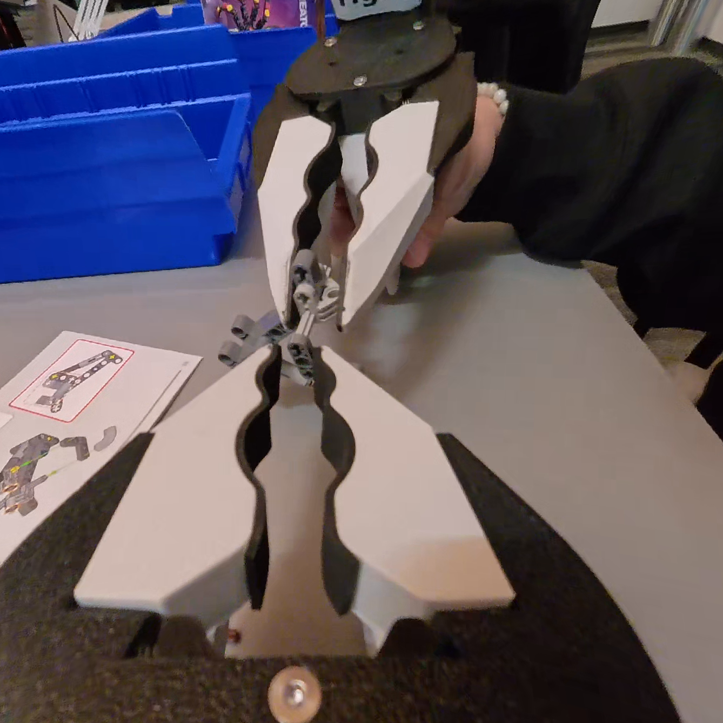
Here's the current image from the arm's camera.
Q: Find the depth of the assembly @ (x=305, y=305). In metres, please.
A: approximately 0.153 m
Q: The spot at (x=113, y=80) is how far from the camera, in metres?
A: approximately 0.380 m
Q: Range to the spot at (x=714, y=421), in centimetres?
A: approximately 26.3 cm
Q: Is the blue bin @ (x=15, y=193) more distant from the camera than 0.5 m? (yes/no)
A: no
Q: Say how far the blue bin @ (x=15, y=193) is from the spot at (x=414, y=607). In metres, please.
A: approximately 0.320 m
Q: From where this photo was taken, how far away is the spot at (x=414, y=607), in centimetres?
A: approximately 6.3 cm
